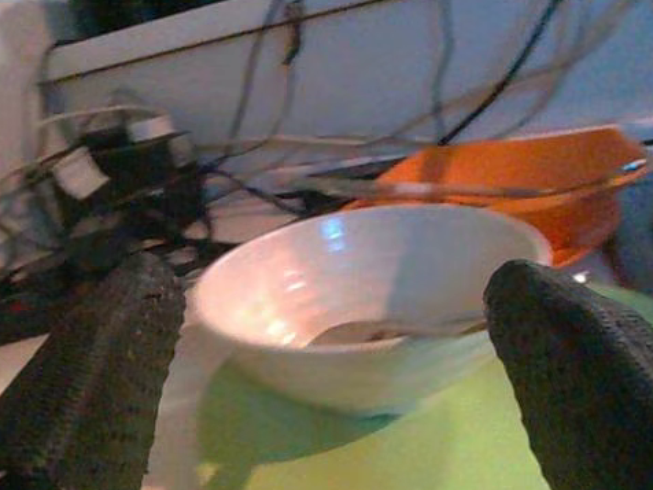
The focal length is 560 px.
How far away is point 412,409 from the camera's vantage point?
0.814 feet

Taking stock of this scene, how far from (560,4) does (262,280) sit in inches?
15.67

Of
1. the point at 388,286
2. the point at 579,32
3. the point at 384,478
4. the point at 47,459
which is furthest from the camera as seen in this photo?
the point at 579,32

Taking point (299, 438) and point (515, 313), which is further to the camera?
point (299, 438)

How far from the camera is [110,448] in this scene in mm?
68

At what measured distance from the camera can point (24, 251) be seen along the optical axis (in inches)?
24.85

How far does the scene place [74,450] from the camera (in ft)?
0.194

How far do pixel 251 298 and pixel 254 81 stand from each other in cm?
40.6

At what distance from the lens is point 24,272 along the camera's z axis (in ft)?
1.534

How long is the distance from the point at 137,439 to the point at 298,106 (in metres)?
0.578

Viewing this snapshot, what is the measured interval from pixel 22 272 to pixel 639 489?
50.2 centimetres

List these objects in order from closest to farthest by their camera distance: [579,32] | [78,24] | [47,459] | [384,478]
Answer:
[47,459]
[384,478]
[579,32]
[78,24]

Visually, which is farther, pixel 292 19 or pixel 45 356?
pixel 292 19

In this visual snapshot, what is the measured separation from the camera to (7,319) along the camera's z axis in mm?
427

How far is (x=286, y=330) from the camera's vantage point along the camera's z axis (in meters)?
0.293

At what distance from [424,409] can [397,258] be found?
9.3 cm

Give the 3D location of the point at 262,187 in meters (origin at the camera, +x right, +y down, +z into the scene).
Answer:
(-0.076, -0.068, 0.654)

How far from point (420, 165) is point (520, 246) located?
0.772 ft

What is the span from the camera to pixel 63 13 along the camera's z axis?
760 mm

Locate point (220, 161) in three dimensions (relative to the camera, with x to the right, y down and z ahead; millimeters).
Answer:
(-131, -102, 676)

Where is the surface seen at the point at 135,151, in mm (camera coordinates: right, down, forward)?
(-211, -102, 598)

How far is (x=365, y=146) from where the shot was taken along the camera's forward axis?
2.006ft

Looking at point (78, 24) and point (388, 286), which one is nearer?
point (388, 286)
